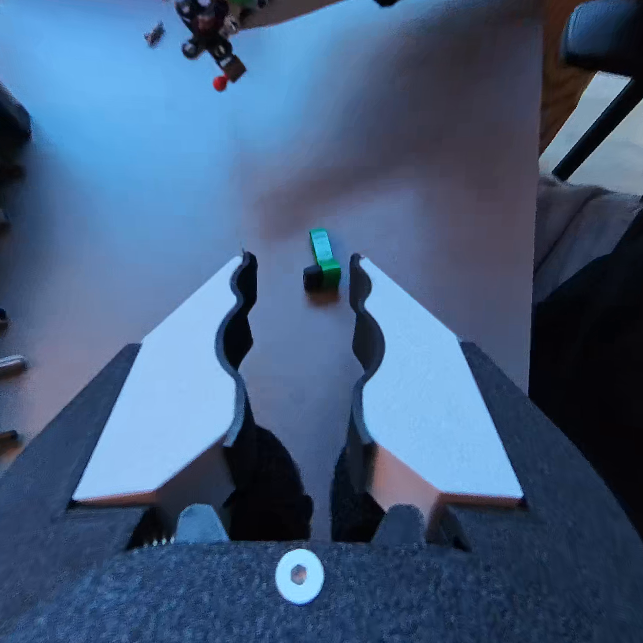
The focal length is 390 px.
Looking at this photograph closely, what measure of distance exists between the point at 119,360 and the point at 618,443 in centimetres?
25.4

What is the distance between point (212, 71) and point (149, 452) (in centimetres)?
24.2

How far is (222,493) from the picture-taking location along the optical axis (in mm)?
73

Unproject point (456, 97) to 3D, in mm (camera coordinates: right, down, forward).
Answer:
(78, -131, 226)

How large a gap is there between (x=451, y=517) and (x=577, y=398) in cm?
22.0

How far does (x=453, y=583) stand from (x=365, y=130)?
0.218m

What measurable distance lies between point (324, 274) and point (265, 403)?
0.201 ft

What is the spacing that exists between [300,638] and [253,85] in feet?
0.842

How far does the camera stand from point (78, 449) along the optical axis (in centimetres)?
6.9

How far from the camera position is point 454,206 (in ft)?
0.661

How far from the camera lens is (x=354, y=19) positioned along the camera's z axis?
24.7cm

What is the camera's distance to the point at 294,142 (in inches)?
8.41

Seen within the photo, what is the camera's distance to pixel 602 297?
0.823 feet

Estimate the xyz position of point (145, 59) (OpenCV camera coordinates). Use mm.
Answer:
(-111, -165, 233)

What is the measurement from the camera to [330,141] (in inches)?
8.44

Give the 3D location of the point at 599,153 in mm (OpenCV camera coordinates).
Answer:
(793, -486, 1136)

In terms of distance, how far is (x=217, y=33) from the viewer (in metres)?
0.138

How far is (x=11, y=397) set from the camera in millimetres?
167
